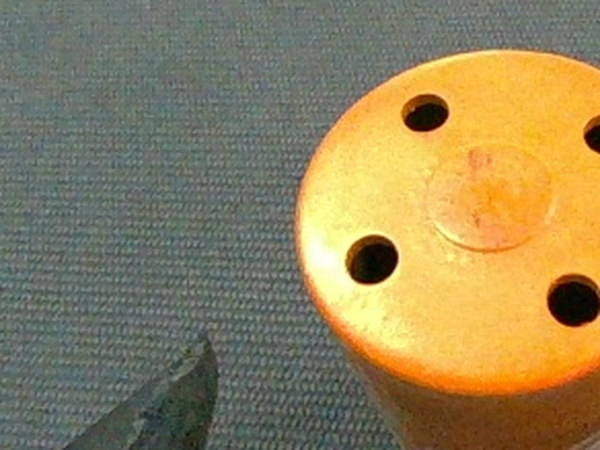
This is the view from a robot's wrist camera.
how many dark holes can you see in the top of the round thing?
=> four, one partly cut off
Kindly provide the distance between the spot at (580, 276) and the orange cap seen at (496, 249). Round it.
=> about 1 cm
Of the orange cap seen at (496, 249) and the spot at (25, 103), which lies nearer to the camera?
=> the orange cap seen at (496, 249)
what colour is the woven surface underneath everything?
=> bluish grey
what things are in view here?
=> an orange cylinder with holes in its top, a dark pointed tip, and a woven cloth surface
